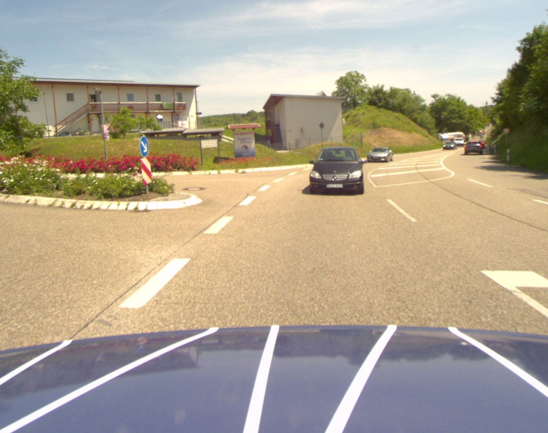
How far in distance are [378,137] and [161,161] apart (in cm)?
3336

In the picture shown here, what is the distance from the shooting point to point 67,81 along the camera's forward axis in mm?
38551

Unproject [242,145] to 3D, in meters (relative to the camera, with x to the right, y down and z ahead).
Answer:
(-2.11, -4.70, 22.16)

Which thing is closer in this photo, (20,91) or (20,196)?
(20,196)

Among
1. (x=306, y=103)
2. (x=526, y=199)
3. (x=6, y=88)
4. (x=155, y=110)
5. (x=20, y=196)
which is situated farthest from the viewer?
(x=155, y=110)

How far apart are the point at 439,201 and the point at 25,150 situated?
73.2ft

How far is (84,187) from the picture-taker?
10.4 metres

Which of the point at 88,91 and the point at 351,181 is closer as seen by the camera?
the point at 351,181

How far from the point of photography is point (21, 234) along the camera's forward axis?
7057mm

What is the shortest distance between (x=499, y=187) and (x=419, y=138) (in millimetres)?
51524

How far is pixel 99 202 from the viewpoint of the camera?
9507 mm

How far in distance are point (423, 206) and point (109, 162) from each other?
16583 millimetres

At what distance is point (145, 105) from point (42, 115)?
12.1 m

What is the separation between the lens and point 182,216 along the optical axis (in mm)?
8753

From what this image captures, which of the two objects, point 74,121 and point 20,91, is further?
point 74,121

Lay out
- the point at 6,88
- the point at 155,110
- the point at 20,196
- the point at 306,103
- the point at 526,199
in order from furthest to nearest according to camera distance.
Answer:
the point at 155,110 > the point at 306,103 > the point at 6,88 > the point at 20,196 > the point at 526,199

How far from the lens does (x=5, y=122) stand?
797 inches

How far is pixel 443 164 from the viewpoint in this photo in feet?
69.7

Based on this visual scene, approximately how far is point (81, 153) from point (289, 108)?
24.1 metres

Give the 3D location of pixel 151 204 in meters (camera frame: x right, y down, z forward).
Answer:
(-3.27, -0.35, 9.29)

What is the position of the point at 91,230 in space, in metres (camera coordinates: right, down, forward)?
(-3.81, 0.24, 7.41)

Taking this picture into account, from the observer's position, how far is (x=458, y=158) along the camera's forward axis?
85.5ft

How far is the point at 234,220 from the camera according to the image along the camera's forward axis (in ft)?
27.1
